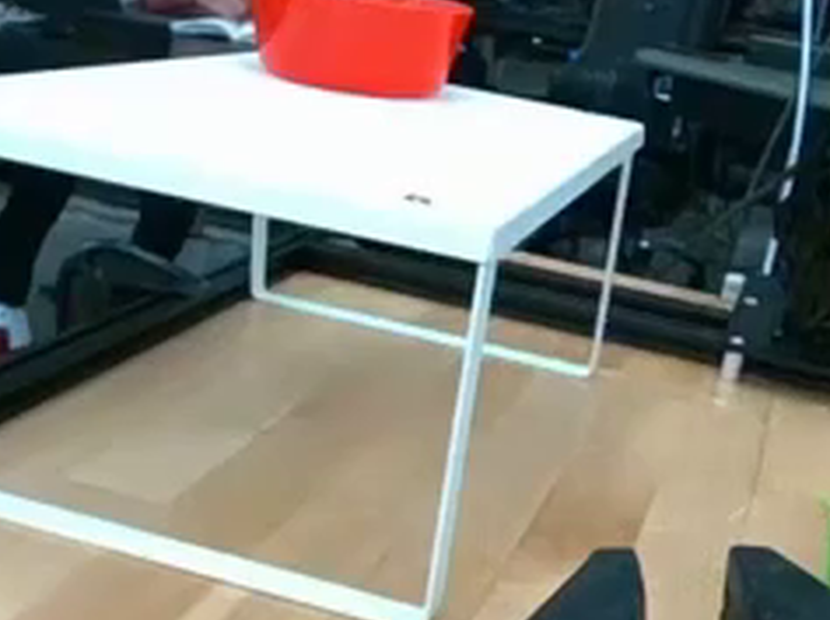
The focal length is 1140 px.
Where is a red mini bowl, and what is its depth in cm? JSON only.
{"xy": [362, 40], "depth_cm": 60.4}
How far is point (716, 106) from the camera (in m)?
1.268
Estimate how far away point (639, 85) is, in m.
1.339
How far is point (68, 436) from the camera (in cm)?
51.9
